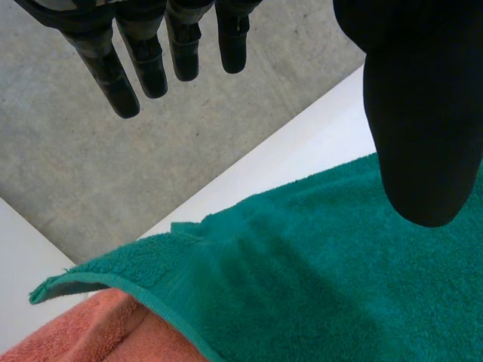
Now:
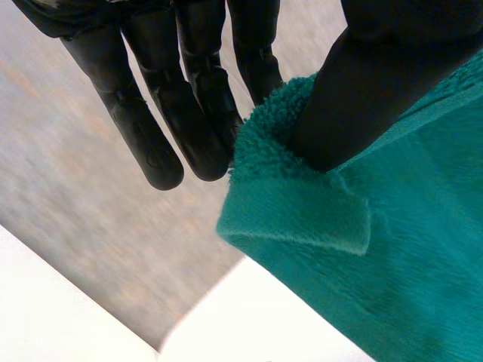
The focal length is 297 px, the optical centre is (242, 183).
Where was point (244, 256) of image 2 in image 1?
[200, 189]
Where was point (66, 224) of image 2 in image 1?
out of view
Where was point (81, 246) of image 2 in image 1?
[6, 146]
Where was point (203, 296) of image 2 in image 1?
[149, 225]
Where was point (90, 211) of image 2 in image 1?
[19, 106]
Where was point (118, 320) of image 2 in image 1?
[47, 239]
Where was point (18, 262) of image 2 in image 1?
out of view
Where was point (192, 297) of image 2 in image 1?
[136, 225]
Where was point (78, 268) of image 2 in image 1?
[1, 172]
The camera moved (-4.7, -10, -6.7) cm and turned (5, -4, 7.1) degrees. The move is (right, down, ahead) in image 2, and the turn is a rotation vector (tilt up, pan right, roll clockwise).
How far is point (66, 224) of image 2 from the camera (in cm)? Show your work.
In image 1: out of view, so can't triangulate
Depth by eye ≈ 60.9 cm
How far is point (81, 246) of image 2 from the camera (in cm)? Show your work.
In image 1: (6, 146)
Lens distortion: small
With the camera's turn undone = (6, 146) rotated by (-5, 4, -7.1) degrees = (38, 200)
Shift in y = 200 − 246 = -46 px
Pixels from centre = 200 − 183 = 17 px
Depth = (focal length × move down − pixels from centre × move ahead) ÷ shift = (297 × (-10) − 17 × (-6.7)) ÷ (-46) = (-2970 − (-113.9)) ÷ (-46) = -2856.1 ÷ (-46) = 62.1 cm
